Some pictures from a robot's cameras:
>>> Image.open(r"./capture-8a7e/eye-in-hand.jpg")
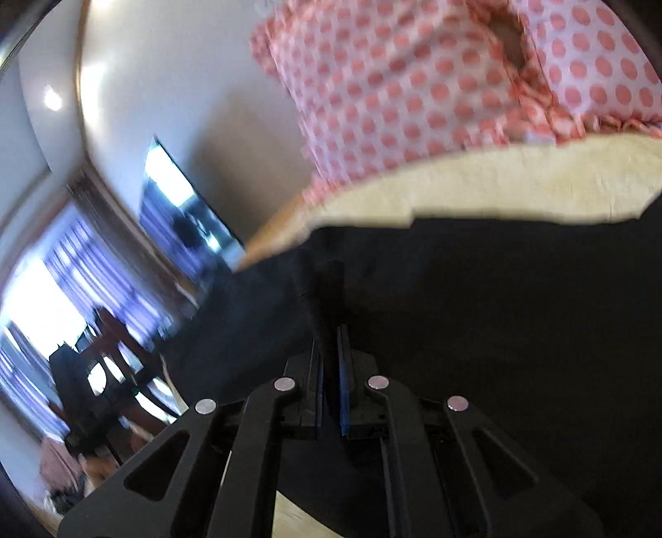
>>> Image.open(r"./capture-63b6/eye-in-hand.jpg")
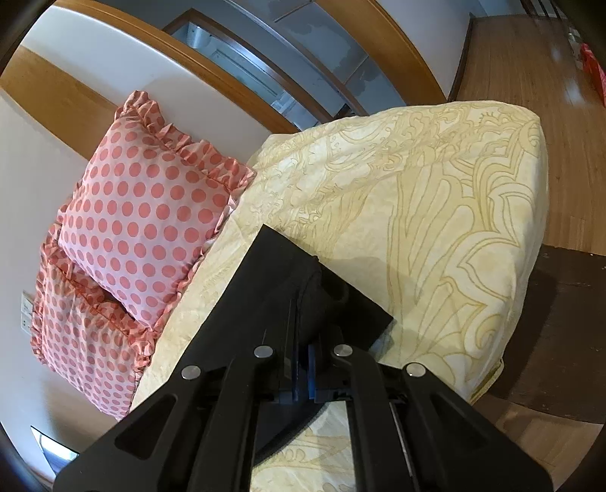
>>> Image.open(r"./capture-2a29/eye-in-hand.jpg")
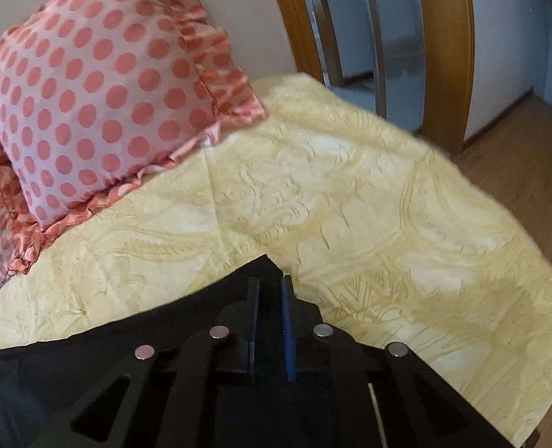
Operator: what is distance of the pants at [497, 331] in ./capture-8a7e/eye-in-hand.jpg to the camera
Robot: 11 centimeters
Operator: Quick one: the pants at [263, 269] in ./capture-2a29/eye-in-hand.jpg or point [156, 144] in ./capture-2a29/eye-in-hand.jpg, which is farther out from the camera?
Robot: point [156, 144] in ./capture-2a29/eye-in-hand.jpg
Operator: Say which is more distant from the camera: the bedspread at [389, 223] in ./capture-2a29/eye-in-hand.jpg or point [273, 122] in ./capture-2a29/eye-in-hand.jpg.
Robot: point [273, 122] in ./capture-2a29/eye-in-hand.jpg
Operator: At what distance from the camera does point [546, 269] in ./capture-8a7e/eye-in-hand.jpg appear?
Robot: 11 centimeters
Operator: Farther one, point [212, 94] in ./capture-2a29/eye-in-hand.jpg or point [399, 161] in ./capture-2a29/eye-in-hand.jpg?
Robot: point [212, 94] in ./capture-2a29/eye-in-hand.jpg
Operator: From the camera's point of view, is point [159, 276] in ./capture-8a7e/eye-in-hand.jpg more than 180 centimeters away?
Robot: yes
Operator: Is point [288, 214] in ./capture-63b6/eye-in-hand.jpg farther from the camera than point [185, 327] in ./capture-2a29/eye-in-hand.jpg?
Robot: yes
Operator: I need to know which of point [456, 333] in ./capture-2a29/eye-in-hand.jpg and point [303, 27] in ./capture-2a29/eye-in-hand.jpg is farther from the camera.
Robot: point [303, 27] in ./capture-2a29/eye-in-hand.jpg
